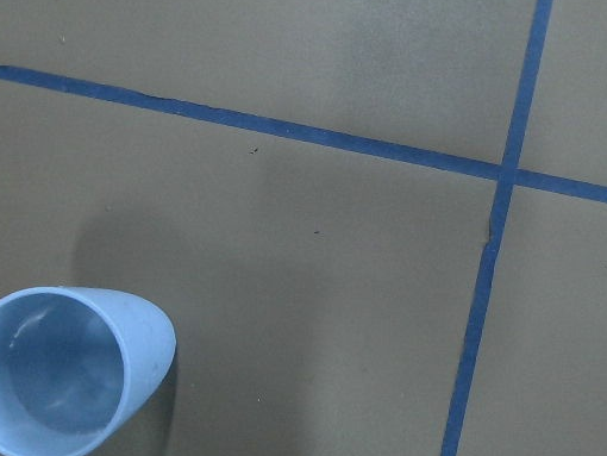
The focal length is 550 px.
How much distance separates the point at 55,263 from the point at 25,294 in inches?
4.51

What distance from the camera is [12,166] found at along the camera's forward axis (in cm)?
36.6

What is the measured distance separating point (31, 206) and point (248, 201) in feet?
0.458

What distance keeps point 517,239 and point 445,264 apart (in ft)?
0.155

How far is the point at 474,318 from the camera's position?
33.8 cm

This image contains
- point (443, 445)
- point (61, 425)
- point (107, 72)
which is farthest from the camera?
point (107, 72)

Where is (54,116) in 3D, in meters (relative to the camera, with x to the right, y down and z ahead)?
(-0.160, -0.072, 0.366)

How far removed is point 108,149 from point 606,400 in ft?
1.152

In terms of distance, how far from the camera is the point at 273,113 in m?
0.354

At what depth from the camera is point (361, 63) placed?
351 millimetres

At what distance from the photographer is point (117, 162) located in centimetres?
36.1

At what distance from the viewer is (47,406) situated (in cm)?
29.8

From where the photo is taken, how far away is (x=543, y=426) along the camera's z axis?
1.084 ft

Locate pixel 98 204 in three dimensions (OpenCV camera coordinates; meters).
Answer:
(-0.131, -0.015, 0.361)

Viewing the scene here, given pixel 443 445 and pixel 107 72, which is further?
pixel 107 72

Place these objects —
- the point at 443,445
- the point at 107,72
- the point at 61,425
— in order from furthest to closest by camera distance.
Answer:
the point at 107,72 → the point at 443,445 → the point at 61,425

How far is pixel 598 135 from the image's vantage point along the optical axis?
336mm

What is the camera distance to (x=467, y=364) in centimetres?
33.7

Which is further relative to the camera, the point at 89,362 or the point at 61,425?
the point at 89,362

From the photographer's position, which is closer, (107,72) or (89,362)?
(89,362)

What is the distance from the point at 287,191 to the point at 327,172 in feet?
0.093

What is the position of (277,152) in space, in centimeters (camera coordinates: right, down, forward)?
(-1.6, -4.8, 35.3)

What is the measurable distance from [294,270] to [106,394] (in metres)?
0.134
